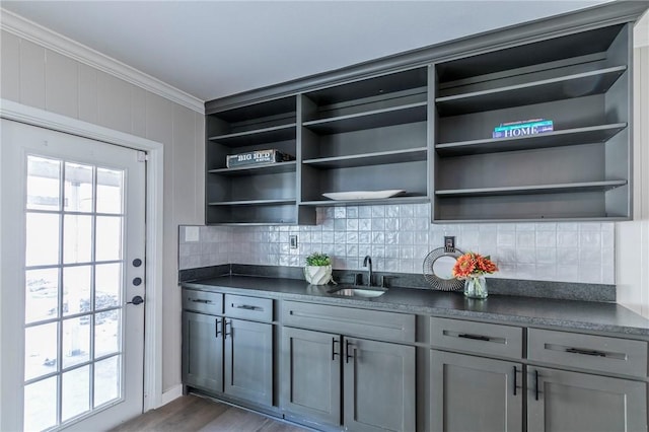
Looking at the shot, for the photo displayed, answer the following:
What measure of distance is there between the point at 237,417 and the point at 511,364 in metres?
1.85

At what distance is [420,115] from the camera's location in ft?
7.75

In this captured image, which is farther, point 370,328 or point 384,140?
point 384,140

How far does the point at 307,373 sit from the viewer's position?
7.36ft

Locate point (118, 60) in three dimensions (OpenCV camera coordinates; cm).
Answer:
(-135, -101, 224)

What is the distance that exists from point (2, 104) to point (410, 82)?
235cm

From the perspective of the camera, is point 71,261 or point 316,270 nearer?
point 71,261

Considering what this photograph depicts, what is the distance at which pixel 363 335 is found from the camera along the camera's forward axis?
6.80 feet

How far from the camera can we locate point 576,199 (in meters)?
2.08

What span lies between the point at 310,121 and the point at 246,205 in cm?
102

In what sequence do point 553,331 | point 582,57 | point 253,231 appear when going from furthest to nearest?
point 253,231
point 582,57
point 553,331

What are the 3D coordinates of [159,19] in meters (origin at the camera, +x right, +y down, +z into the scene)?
(-0.87, -1.03, 1.81)

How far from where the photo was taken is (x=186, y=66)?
2.33 m

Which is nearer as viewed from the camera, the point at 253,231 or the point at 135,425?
the point at 135,425

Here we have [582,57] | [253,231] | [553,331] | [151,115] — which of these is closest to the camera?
[553,331]

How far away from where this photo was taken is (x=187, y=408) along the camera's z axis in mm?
2568

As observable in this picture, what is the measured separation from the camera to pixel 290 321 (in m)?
2.30

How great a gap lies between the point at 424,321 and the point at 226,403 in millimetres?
1703

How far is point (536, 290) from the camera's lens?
2.16 metres

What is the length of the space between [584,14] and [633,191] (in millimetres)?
925

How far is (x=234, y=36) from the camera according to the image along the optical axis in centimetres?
197

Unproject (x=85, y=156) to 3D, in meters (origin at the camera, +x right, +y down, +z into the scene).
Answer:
(-1.52, -0.38, 2.19)

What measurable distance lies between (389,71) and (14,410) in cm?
292
